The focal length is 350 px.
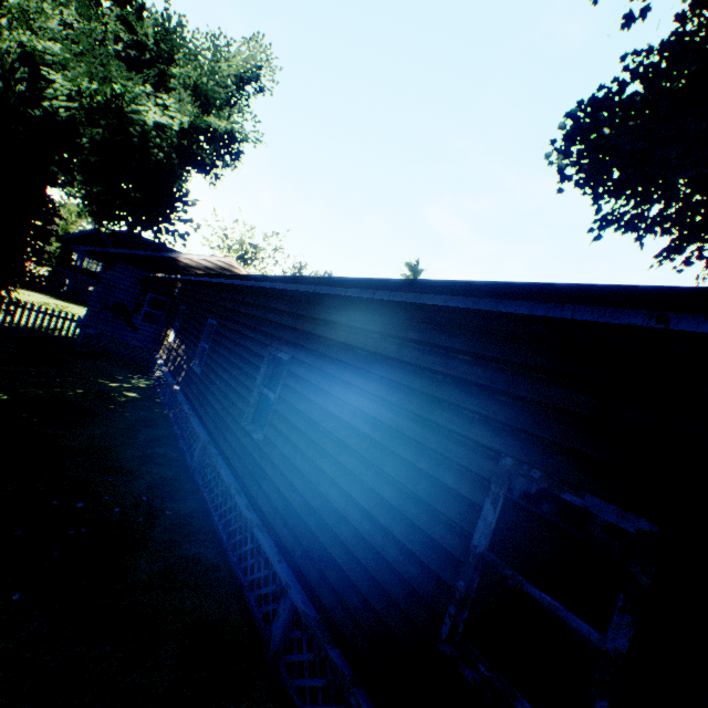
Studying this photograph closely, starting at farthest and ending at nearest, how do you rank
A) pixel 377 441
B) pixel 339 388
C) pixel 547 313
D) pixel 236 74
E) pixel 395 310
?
pixel 236 74
pixel 339 388
pixel 377 441
pixel 395 310
pixel 547 313

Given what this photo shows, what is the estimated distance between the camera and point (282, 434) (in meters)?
5.56

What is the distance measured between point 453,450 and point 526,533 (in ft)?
26.1

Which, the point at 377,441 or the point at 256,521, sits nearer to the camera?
the point at 377,441

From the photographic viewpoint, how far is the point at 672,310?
1239 millimetres

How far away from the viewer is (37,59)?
2473 cm

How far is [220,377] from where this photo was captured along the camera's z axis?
8562 millimetres

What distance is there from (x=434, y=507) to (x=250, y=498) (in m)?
3.72

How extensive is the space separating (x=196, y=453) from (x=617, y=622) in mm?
8367

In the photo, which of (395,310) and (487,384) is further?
(395,310)

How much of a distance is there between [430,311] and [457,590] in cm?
221

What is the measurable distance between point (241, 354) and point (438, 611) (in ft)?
20.7

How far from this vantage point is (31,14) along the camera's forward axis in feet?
76.9

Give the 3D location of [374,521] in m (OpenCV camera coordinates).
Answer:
(0.21, 1.73, 3.65)

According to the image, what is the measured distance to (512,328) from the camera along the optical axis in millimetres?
2627

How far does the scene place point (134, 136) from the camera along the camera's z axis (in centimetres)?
2553

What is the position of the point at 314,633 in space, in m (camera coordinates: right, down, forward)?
(-0.41, 2.94, 3.72)

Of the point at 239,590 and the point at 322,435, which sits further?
the point at 239,590

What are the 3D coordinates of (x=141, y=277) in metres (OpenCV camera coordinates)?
(-10.33, -3.73, 17.17)

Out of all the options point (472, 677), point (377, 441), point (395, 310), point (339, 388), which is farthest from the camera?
point (339, 388)

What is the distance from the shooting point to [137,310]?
57.0ft

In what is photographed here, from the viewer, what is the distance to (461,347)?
3389mm

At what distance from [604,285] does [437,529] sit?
250 cm
